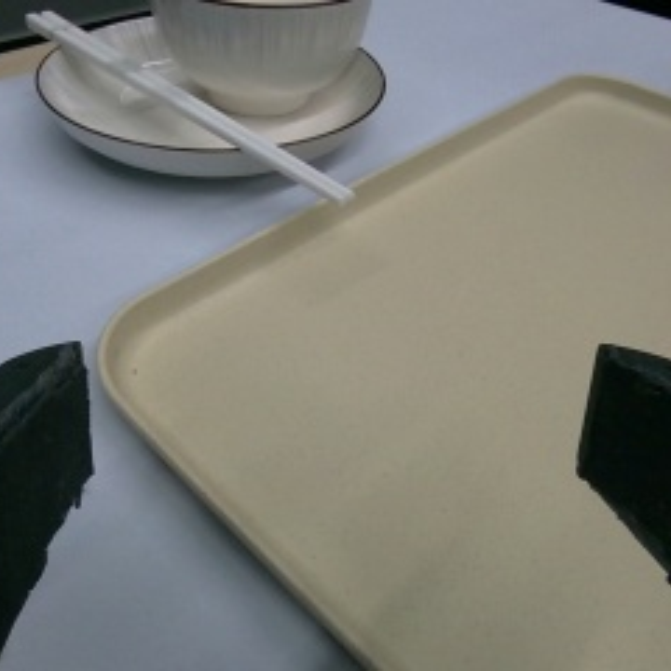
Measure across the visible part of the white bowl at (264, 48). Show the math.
Physical span ≈ 9.0 cm
Edge pixels: (174, 57), (353, 57)
Span in pixels = 353 − 174 = 179 px
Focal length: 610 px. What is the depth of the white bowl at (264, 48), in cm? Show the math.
Distance from the camera = focal length × physical span ÷ span in pixels = 610 × 9.0 ÷ 179 = 30.7 cm
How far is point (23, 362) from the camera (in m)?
0.087
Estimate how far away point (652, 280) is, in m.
0.258
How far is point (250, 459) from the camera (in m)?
0.185
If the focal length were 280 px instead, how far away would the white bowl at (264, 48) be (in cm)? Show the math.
Distance from the camera = focal length × physical span ÷ span in pixels = 280 × 9.0 ÷ 179 = 14.1 cm
